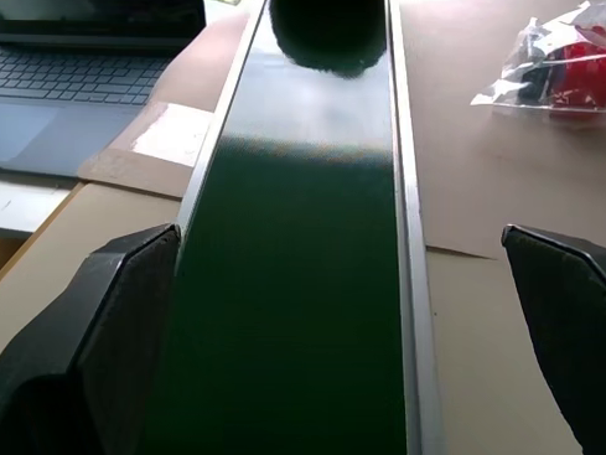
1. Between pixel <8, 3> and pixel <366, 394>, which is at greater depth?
Depth comparison of pixel <8, 3> and pixel <366, 394>: the farther is pixel <8, 3>.
